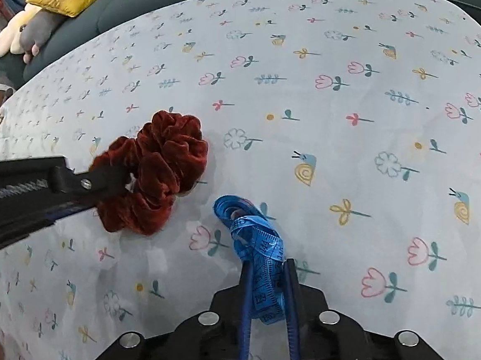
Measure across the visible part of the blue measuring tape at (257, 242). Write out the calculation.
Actual size ≈ 6.6 cm
Edge pixels: (237, 196), (281, 320)
Apparent size = √((281 - 237)² + (320 - 196)²) = 132 px
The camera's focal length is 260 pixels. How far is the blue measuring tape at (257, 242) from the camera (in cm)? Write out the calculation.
Depth = focal length × actual size / apparent size = 260 × 6.6 / 132 = 13.0 cm
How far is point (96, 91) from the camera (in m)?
0.234
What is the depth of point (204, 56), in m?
0.208
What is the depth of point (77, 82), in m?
0.264
